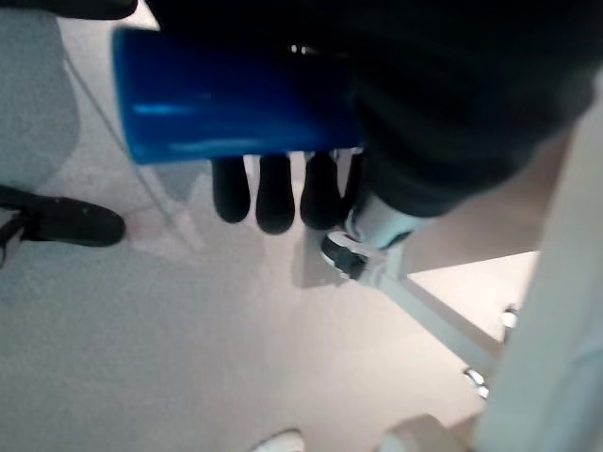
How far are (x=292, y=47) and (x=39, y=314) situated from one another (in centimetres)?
63.5

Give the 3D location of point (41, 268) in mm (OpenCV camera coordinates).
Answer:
(-429, 43, 481)

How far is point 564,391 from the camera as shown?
188mm

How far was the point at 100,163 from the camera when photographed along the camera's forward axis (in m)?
0.465

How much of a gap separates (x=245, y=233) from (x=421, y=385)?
36.13 inches

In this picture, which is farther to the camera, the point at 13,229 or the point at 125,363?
the point at 125,363

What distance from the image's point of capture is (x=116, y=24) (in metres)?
0.419

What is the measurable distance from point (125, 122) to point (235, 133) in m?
0.025

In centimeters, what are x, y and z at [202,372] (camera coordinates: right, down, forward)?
(-23.7, 29.7, 67.4)

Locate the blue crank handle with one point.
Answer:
[236,106]

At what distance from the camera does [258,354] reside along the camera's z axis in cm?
72.2

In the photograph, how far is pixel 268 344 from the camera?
2.370 feet

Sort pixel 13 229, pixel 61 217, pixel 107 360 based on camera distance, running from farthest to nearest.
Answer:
1. pixel 107 360
2. pixel 61 217
3. pixel 13 229

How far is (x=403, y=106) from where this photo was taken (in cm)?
6.1

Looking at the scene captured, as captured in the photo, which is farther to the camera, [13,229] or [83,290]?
[83,290]

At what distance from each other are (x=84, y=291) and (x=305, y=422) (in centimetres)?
70.1

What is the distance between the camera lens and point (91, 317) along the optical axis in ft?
1.764

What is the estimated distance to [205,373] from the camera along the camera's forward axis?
2.226 feet
